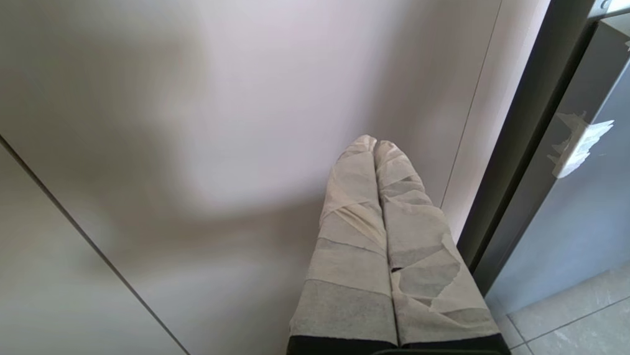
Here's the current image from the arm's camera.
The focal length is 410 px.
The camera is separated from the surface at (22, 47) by 29 centimetres.
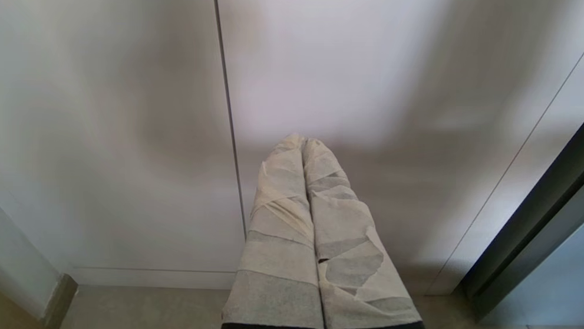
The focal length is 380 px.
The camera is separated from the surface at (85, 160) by 64 centimetres.
